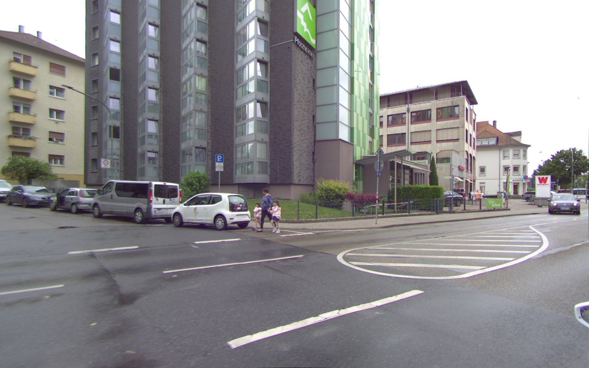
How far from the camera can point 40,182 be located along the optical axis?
27.4 m

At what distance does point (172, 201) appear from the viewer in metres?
14.9

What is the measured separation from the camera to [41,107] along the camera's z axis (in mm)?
39601

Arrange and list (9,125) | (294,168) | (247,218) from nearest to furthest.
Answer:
(247,218) < (294,168) < (9,125)

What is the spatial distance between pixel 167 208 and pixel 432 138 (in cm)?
4051

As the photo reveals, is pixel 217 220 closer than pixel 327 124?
Yes

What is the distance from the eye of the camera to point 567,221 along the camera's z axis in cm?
1393

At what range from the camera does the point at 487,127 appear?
2818 inches

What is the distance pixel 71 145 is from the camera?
42381 mm

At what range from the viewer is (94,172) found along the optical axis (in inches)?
1218

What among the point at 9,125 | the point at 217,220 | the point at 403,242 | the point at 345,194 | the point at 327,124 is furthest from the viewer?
the point at 9,125

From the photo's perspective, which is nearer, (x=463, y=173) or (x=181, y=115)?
(x=181, y=115)

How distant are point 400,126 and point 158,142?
35.7 meters

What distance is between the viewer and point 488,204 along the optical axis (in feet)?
86.4

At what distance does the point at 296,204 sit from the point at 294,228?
5.20 m

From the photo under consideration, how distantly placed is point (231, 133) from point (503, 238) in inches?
697

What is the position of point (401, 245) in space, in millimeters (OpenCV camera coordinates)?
(2807, 1520, 8071)

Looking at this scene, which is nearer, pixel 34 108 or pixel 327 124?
pixel 327 124

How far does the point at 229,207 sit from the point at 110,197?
23.0ft

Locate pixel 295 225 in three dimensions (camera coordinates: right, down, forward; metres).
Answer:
(-0.07, 1.65, 13.17)

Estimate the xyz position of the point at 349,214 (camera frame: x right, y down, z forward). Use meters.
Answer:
(2.86, 1.47, 16.44)

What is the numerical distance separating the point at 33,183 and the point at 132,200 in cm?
2097

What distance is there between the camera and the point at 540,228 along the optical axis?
11771 millimetres
